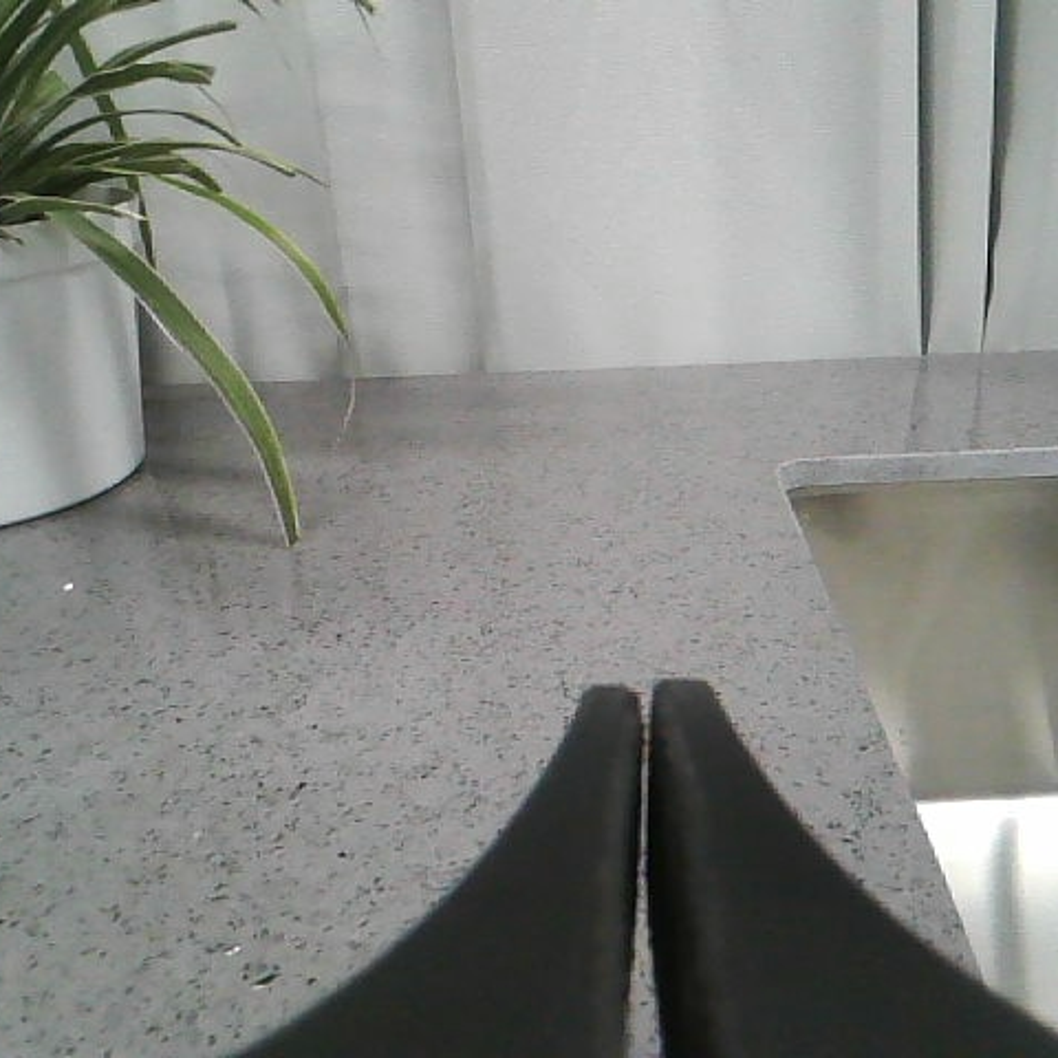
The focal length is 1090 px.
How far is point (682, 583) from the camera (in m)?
0.416
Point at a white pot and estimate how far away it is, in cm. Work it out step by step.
Location: (51, 364)
Endpoints: (55, 230), (55, 510)
Span in pixels = 510 - 230 = 280 px
Physical span ~ 12.6 cm
Distance = focal length * physical span / span in pixels = 1090 * 12.6 / 280 = 49.0 cm
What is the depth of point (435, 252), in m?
0.664
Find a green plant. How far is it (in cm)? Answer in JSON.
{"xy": [58, 155], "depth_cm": 48.6}
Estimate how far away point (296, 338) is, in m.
0.678
